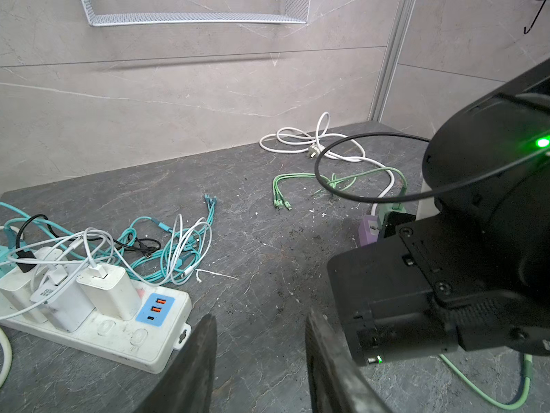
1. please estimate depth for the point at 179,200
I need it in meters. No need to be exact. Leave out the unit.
0.48
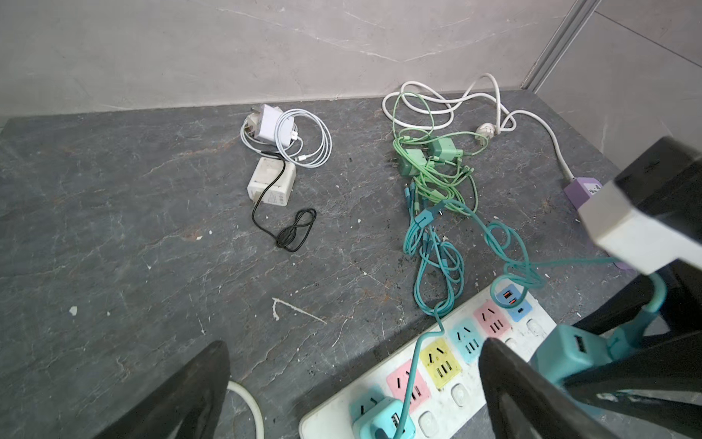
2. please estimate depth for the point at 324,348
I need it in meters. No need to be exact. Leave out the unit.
0.29
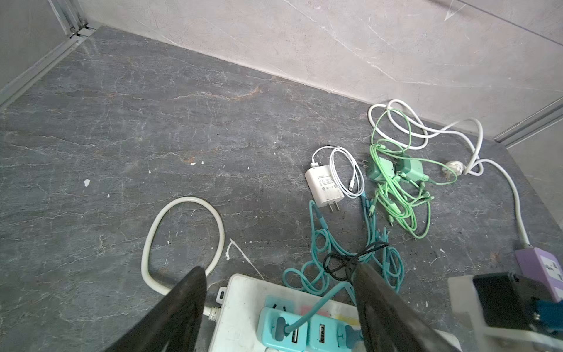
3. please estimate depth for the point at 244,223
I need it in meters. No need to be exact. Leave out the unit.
0.28
